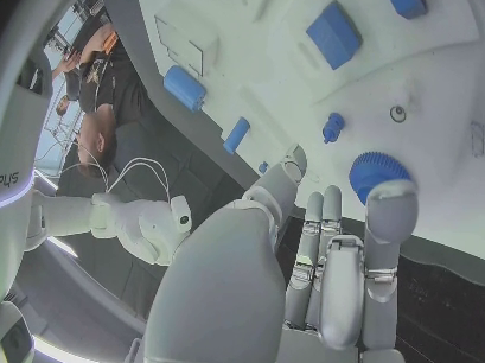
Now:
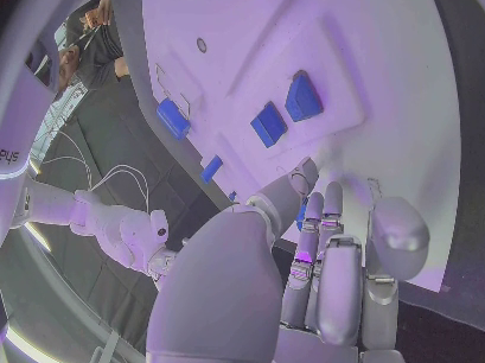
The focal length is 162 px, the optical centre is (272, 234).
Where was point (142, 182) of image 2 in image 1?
[160, 171]
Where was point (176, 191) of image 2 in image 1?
[197, 177]
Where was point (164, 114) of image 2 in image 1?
[172, 84]
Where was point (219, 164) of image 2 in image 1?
[246, 128]
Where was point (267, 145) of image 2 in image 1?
[335, 65]
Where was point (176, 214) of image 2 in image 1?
[200, 200]
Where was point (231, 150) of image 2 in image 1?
[262, 103]
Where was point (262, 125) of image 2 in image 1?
[329, 30]
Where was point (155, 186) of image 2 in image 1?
[176, 176]
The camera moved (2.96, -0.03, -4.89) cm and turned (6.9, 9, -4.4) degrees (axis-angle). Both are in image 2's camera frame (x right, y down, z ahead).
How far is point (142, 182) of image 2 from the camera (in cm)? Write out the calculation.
Match in image 1: (160, 171)
Lens distortion: too large to triangulate
Depth by eye ~ 105.2 cm
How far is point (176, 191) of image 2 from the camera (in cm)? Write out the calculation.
Match in image 1: (197, 177)
Lens distortion: too large to triangulate
Depth by eye ~ 125.6 cm
